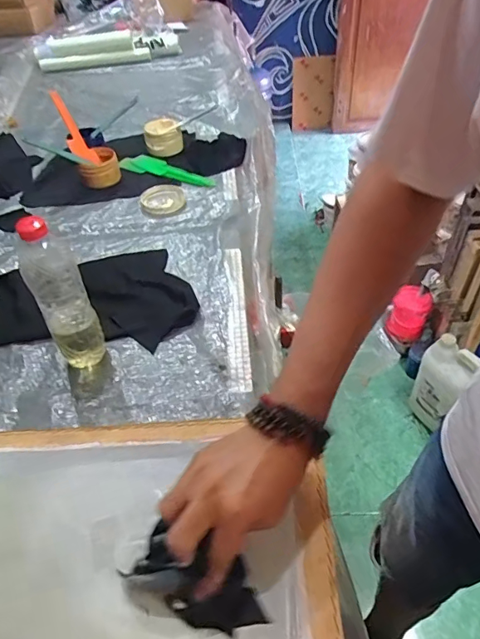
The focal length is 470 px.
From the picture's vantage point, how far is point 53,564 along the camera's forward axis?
16.38 inches

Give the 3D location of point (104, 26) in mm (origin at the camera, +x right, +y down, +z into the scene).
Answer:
(-471, -1019, 1637)

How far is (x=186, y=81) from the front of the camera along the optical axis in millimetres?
1542

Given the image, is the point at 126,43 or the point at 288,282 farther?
the point at 288,282

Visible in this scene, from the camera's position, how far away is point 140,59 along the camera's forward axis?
1.657 meters

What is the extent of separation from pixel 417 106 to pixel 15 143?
1232mm

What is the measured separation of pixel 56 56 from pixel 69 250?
1183mm

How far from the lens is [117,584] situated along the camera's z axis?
398 mm

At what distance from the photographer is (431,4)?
0.277m

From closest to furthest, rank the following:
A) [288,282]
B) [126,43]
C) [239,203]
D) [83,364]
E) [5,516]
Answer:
[5,516] < [83,364] < [239,203] < [126,43] < [288,282]

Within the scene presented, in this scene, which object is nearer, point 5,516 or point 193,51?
point 5,516

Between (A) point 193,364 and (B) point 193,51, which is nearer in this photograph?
(A) point 193,364

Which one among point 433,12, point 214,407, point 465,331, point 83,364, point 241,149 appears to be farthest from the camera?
point 465,331

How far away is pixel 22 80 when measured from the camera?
5.069 feet

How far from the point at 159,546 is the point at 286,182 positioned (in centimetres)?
254.3

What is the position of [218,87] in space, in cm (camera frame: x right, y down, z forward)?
(-6.4, -69.7, 141.9)

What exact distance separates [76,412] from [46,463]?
0.410 ft

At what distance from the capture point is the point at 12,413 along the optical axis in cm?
62.7

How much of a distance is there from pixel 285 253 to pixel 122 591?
202.9 centimetres

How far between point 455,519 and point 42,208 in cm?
95.2

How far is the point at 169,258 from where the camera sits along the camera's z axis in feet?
2.826

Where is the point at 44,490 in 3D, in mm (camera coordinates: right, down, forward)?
(-196, 172, 475)

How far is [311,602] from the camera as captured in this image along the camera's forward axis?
0.364m
